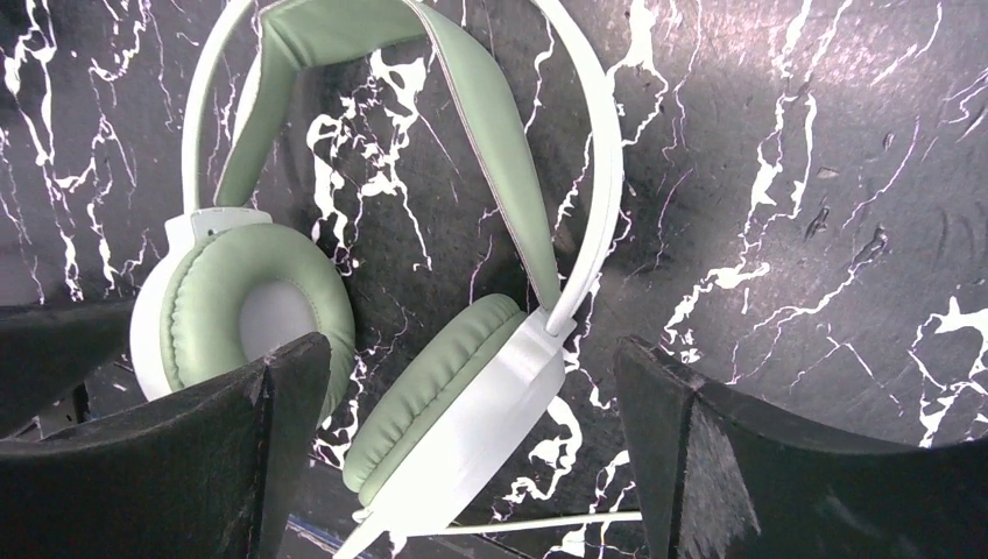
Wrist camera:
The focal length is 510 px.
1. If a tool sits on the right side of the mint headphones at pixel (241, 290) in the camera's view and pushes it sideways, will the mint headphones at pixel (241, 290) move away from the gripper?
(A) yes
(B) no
A
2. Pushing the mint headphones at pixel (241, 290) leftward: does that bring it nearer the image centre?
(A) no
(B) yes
A
